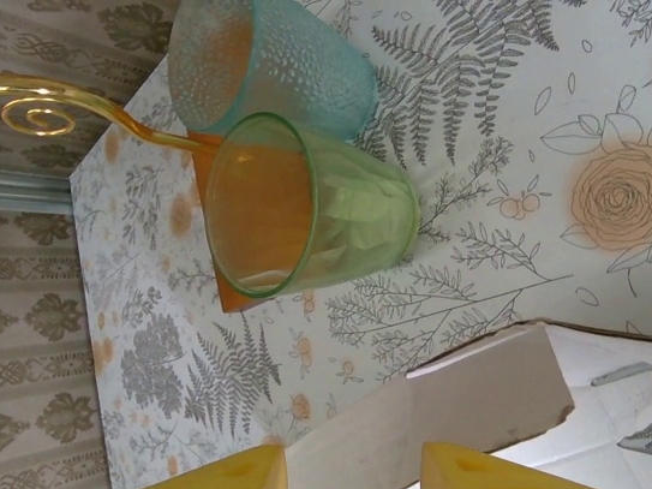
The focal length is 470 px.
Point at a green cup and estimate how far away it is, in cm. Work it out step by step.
Pixel: (265, 222)
Edge pixels: (208, 184), (399, 261)
Span in pixels = √((399 − 208)² + (261 − 184)²) = 206 px
Physical span ≈ 10.8 cm
Distance from the camera = focal length × physical span ÷ span in pixels = 470 × 10.8 ÷ 206 = 24.6 cm
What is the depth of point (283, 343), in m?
0.345
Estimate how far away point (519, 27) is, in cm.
21.8
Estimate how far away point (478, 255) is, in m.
0.238
